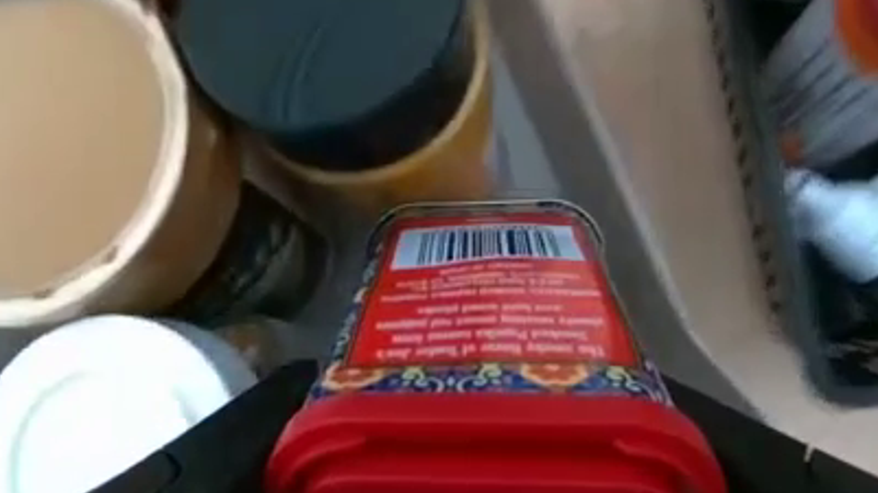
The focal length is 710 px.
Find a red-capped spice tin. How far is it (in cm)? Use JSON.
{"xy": [495, 478], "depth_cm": 6.6}
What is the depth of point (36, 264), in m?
0.108
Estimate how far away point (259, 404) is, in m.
0.089
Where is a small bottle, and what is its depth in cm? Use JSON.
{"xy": [874, 244], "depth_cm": 16.3}
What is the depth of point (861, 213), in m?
0.166
